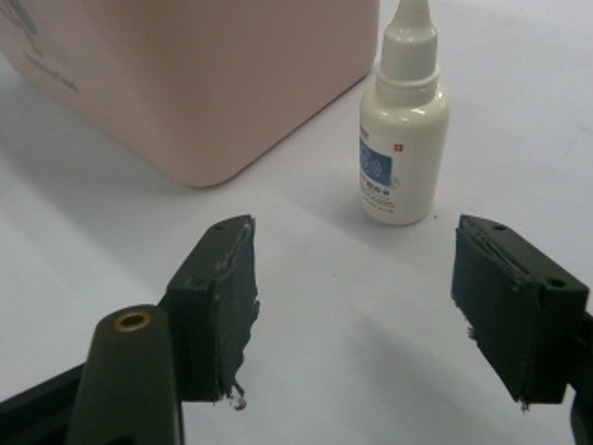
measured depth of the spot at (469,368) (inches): 4.9
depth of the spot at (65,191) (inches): 8.1
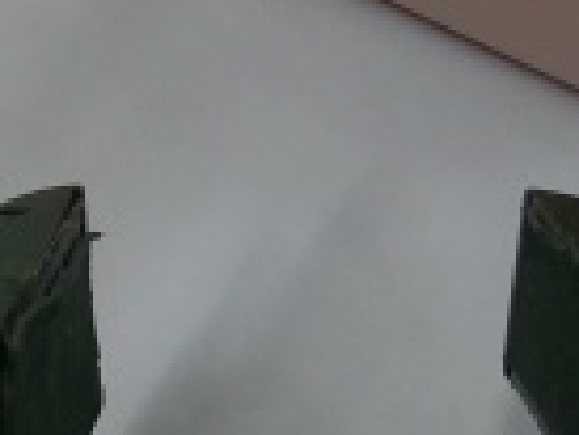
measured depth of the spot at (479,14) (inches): 5.9
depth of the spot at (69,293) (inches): 3.7
